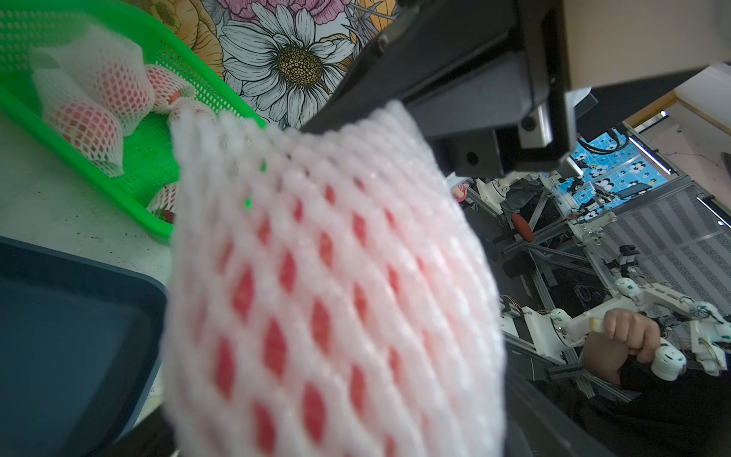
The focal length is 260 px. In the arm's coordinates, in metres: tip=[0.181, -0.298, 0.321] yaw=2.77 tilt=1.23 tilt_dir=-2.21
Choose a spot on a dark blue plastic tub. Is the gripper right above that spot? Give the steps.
Dark blue plastic tub: pixel (82, 311)
Spot straight below the gripper: (194, 416)
Error right in the image ≈ -0.140 m
Error up in the image ≈ 0.083 m
Image right, in the arm's axes = (cos(yaw), sin(yaw)) = (cos(2.77), sin(2.77)) = (-0.932, 0.363)
Image up, in the arm's axes = (-sin(yaw), cos(yaw)) = (-0.363, -0.932)
Move = error right * image right + error up * image up = -0.140 * (-0.932, 0.363) + 0.083 * (-0.363, -0.932) = (0.100, -0.128) m
New position = tip + move = (0.181, -0.298) + (0.100, -0.128) = (0.281, -0.426) m
Distance to move = sqrt(0.100^2 + (-0.128)^2) = 0.162 m
Lined up (within 0.02 m)? 0.162 >= 0.02, so no
